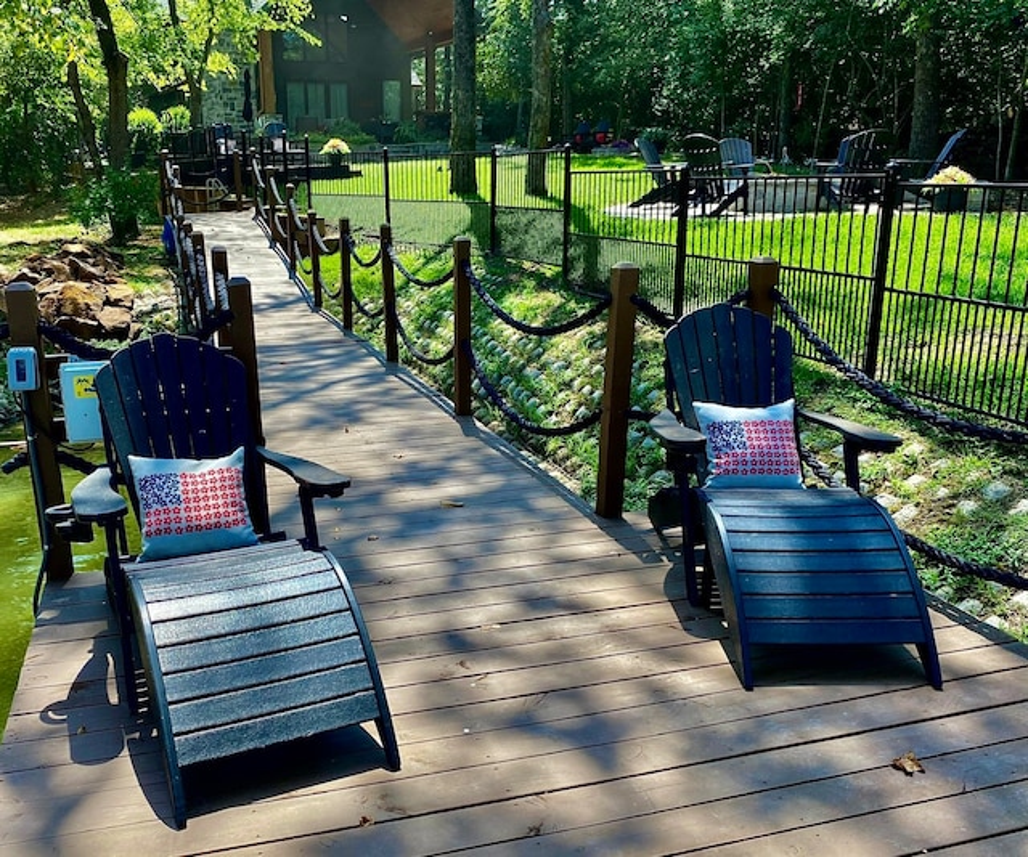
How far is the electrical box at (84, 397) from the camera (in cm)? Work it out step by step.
Opposite edges: (81, 360), (81, 443)
True span ≈ 33.3 cm
Apparent span = 443 - 360 = 83 px
Focal length ≈ 990 px
Distance from the camera = focal length · true span / apparent span = 990 · 33.3 / 83 = 397.2 cm
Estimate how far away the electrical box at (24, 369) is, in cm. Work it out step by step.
Opposite edges: (22, 346), (22, 392)
True span ≈ 18.2 cm
Apparent span = 392 - 346 = 46 px
Distance from the camera = focal length · true span / apparent span = 990 · 18.2 / 46 = 391.7 cm
